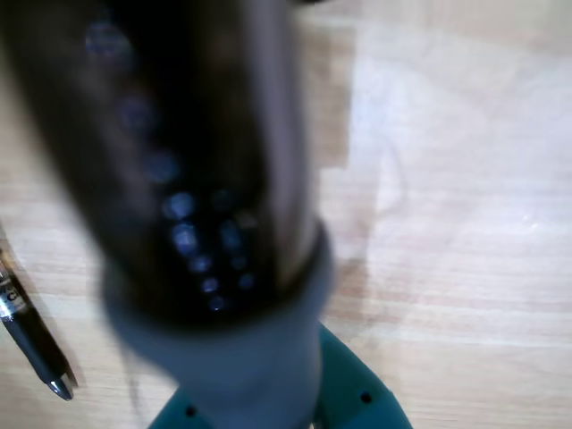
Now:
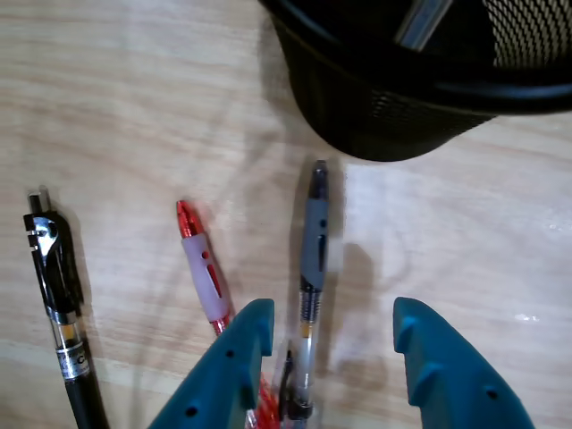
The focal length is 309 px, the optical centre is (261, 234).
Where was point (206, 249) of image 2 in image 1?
moved
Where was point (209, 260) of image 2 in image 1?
moved
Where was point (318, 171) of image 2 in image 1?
moved
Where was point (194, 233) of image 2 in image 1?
moved
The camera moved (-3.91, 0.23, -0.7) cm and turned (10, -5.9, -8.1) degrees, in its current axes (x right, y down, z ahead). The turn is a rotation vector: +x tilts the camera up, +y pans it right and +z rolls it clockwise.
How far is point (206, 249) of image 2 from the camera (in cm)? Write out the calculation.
Same point in image 1: it moved, so can't triangulate
Estimated depth ≈ 15.0 cm
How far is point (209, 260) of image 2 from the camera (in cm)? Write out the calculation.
Same point in image 1: it moved, so can't triangulate
Estimated depth ≈ 15.0 cm
